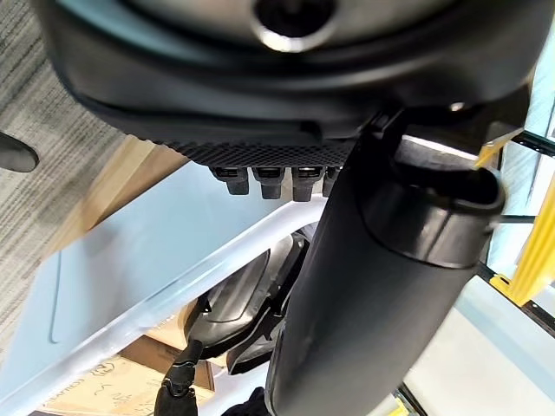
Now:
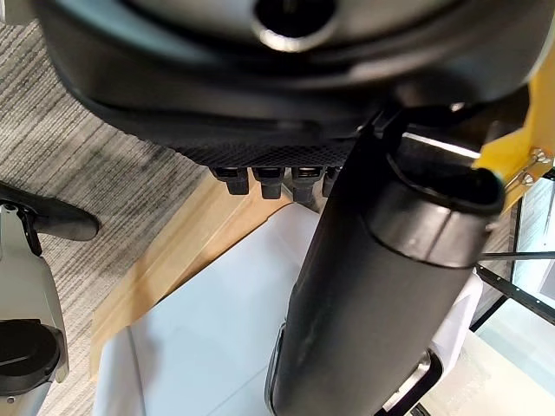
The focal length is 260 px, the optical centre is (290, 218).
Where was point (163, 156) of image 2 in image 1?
hidden
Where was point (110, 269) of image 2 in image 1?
[56, 202]
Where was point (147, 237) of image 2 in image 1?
[90, 174]
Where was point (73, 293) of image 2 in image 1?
[22, 223]
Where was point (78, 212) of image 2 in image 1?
[15, 143]
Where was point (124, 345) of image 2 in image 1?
[52, 265]
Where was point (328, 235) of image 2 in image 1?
on the gripper
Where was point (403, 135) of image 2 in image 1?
on the gripper
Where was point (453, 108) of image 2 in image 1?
on the gripper
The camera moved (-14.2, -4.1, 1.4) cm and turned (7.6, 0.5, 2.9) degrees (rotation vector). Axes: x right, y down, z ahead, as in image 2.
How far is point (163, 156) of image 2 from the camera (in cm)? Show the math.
Match in image 1: hidden, so can't triangulate
Estimated depth ~ 51.7 cm
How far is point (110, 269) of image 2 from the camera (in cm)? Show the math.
Match in image 1: (56, 202)
Lens distortion: small
Without the rotation = (56, 202) rotated by (-7.6, -0.5, -2.9) degrees = (51, 249)
Disparity in x = 51 - 110 = -59 px
Pixels from centre = 51 - 290 = -239 px
Depth = (focal length * move right - pixels from centre * move ahead) / disparity = (260 * (-14.2) - (-239) * 1.4) / (-59) = (-3692 - (-334.6)) / (-59) = -3357.4 / (-59) = 56.9 cm
